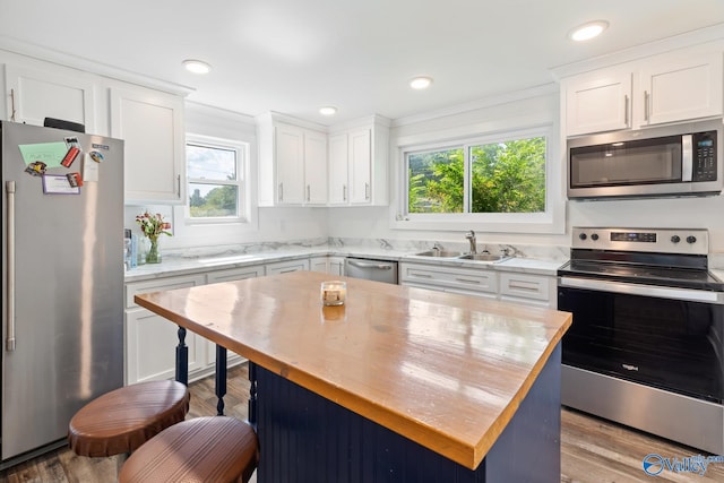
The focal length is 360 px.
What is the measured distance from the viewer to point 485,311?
136 centimetres

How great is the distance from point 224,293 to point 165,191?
5.29 ft

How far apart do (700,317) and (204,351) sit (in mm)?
3175

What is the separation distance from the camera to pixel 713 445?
189 centimetres

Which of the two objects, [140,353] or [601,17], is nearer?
[601,17]

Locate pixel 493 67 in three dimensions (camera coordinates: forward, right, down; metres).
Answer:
(2.58, 0.93, -1.23)

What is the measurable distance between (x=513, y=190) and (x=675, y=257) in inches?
51.1

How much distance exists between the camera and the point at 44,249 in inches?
74.4

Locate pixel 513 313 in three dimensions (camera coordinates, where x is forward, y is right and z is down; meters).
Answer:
(1.32, 0.55, 0.26)

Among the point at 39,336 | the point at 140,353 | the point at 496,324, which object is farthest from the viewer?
the point at 140,353

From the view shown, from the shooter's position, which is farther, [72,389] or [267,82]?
[267,82]

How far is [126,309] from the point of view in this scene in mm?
2359

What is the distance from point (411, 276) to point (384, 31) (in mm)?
1921

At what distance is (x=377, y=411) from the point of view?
69 centimetres

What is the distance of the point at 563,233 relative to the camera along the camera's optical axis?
292 cm

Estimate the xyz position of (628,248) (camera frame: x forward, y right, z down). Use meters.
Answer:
(2.57, 1.88, 0.05)

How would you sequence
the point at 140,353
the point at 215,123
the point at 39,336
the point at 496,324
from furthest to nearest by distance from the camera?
1. the point at 215,123
2. the point at 140,353
3. the point at 39,336
4. the point at 496,324

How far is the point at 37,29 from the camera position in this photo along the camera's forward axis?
200 centimetres

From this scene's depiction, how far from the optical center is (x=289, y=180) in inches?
149

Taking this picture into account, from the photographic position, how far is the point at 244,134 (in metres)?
3.76

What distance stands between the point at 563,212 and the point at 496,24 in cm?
158

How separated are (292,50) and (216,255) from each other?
2.08m

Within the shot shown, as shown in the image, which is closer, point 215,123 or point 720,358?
point 720,358
